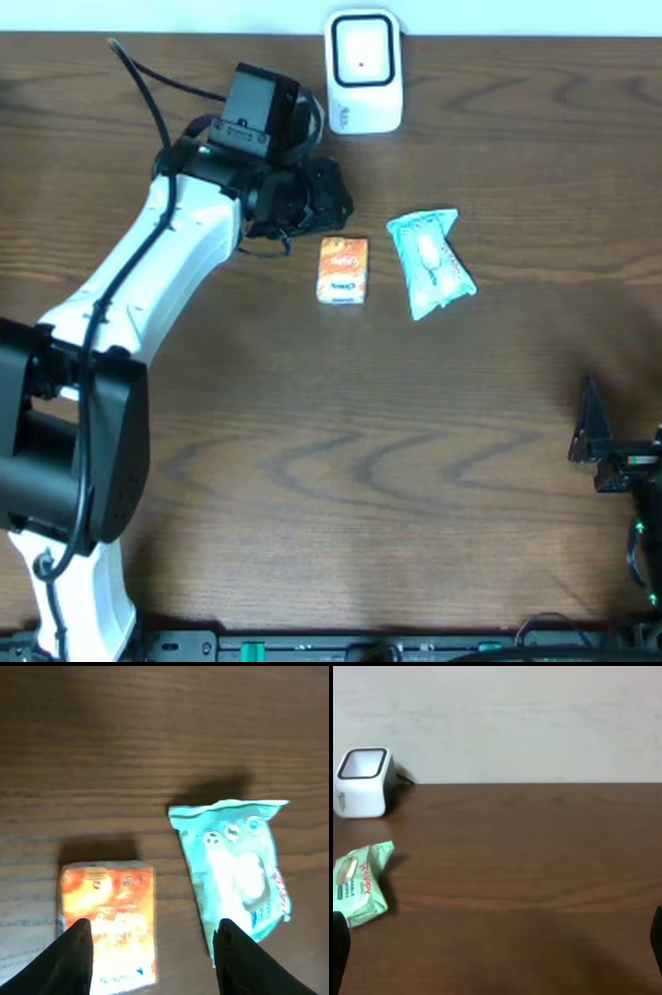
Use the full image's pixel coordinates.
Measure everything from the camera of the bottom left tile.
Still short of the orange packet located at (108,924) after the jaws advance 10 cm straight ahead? no
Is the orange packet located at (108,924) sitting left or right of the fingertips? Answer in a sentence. It's left for the orange packet located at (108,924).
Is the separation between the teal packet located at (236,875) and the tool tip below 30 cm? yes
